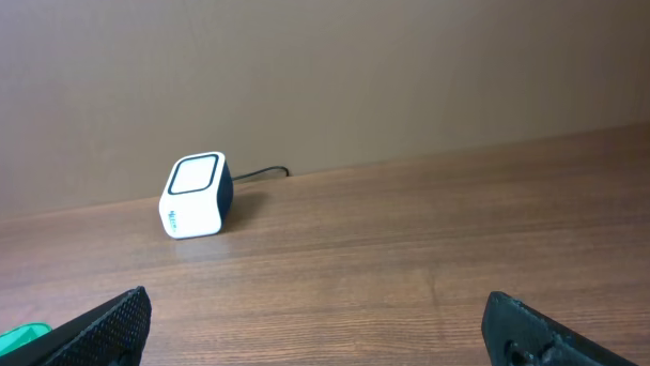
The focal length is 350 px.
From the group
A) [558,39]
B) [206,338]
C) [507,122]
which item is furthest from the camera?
[507,122]

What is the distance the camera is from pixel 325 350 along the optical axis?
29.7 centimetres

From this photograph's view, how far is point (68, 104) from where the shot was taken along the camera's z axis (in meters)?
0.599

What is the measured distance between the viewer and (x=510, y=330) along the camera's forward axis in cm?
8.3

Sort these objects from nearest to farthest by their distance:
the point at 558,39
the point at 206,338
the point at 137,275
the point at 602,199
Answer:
the point at 206,338, the point at 602,199, the point at 137,275, the point at 558,39

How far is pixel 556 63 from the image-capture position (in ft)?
1.753

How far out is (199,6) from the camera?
20.43 inches

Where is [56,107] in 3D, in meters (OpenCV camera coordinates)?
(-0.482, -0.135, 0.603)

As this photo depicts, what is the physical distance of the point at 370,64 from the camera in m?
0.548

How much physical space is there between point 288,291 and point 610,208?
37.3 cm

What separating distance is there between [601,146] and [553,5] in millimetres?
220

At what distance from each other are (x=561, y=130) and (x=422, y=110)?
0.769 feet

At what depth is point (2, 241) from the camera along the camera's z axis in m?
0.621

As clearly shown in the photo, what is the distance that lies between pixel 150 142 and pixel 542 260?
624mm

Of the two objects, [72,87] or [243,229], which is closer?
[243,229]

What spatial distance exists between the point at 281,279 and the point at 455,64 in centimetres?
41.6

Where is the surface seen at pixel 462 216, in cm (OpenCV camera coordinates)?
(16.9, 4.1, 43.2)

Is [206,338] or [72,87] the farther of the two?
[72,87]

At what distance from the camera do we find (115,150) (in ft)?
2.090

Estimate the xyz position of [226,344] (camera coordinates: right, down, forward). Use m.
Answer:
(-0.093, 0.150, 0.322)

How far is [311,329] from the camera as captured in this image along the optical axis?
32.1cm

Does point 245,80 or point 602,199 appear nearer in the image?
point 602,199

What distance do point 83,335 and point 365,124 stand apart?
1.817 feet
